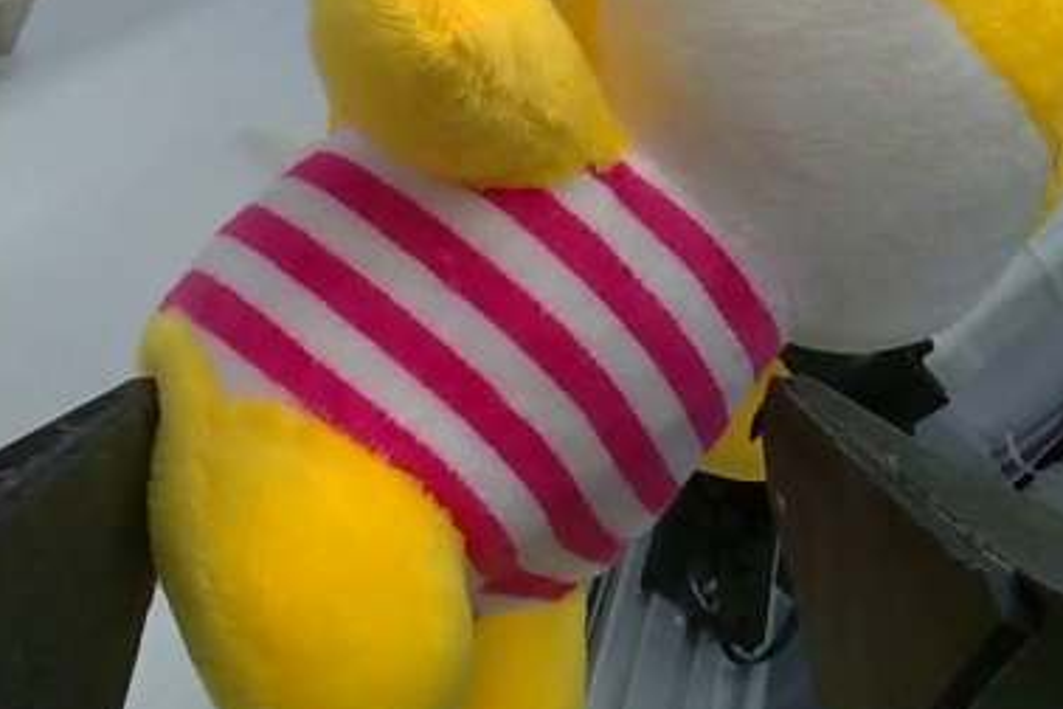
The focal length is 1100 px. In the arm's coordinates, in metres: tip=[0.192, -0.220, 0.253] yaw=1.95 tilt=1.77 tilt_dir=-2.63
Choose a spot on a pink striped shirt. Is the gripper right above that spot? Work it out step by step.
Pink striped shirt: pixel (546, 353)
Going straight down, the gripper lands at: (470, 391)
Error right in the image ≈ -0.002 m
Error up in the image ≈ -0.012 m, after correcting for the viewing angle (in raw pixels, the point is above the landing spot)
Image right, in the arm's axes = (cos(yaw), sin(yaw)) = (cos(1.95), sin(1.95)) = (-0.370, 0.929)
Image up, in the arm's axes = (-sin(yaw), cos(yaw)) = (-0.929, -0.370)
Move = error right × image right + error up × image up = -0.002 × (-0.370, 0.929) + (-0.012) × (-0.929, -0.370) = (0.012, 0.003) m
Target = tip + move = (0.192, -0.220) + (0.012, 0.003) = (0.204, -0.217) m
Distance to move = √(0.012² + 0.003²) = 0.012 m
Lined up (within 0.02 m)? 0.012 < 0.02, so yes
